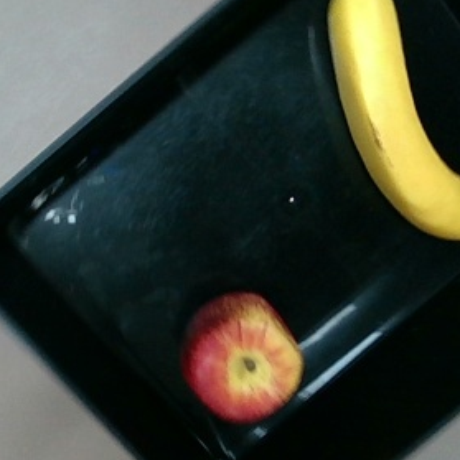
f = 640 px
**How wide should I open the fingers to get around the apple at (243, 356)?**
6.4 centimeters

**Kindly provide the distance between the apple at (243, 356) and the banana at (444, 203).**
15.6 centimeters

